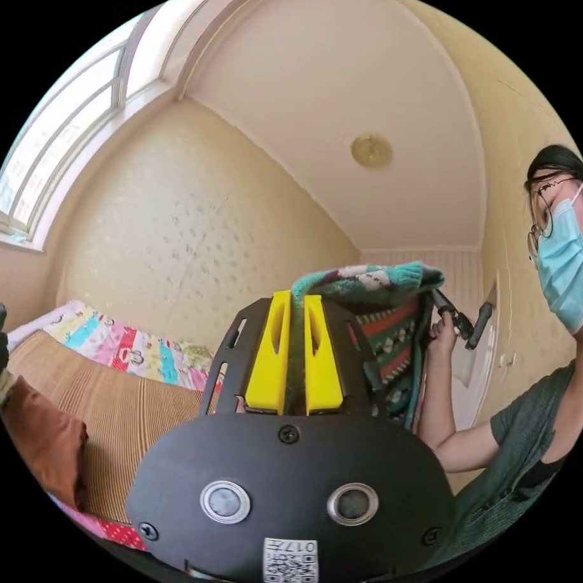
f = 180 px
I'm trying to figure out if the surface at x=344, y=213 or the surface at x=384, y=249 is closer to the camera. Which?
The surface at x=344, y=213

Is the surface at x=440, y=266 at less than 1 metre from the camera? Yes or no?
No

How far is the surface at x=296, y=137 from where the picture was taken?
1.96 metres

